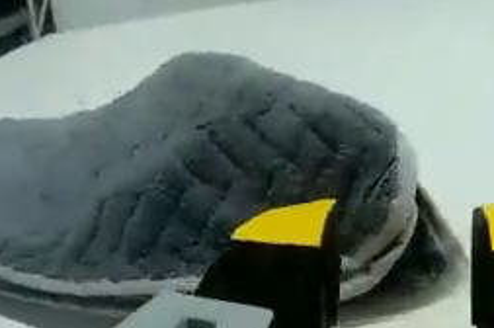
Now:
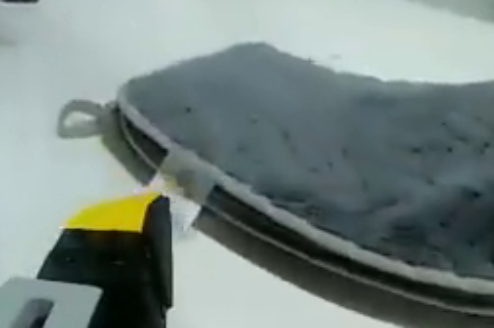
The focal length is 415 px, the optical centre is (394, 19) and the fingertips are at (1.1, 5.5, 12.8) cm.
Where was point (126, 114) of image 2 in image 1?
out of view
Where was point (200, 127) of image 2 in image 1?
out of view
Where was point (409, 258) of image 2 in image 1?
[76, 277]
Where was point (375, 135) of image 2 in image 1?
[71, 169]
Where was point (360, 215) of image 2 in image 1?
[44, 249]
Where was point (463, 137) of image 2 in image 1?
[125, 145]
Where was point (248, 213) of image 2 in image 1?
out of view
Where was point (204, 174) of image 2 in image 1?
out of view
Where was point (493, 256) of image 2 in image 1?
[130, 257]
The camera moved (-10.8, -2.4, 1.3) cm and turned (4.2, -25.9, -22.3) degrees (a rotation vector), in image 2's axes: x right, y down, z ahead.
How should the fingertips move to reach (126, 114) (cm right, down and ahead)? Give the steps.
Same point in image 1: out of view, so can't triangulate
Depth ≈ 18.5 cm
Right of the camera ≈ -14.4 cm
Down from the camera ≈ 5.1 cm
From the fingertips = (right, down, depth) − fingertips = (-14.4, 5.1, 18.5) − (1.1, 5.5, 12.8) = (-15.5, -0.4, 5.7) cm
Between the fingers? no
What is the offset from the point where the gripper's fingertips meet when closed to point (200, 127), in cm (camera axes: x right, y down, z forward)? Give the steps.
Same point in image 1: out of view, so can't triangulate
Depth ≈ 19.1 cm
Right of the camera ≈ -10.0 cm
Down from the camera ≈ 5.6 cm
From the fingertips = (right, down, depth) − fingertips = (-10.0, 5.6, 19.1) − (1.1, 5.5, 12.8) = (-11.1, 0.1, 6.3) cm
Between the fingers? no
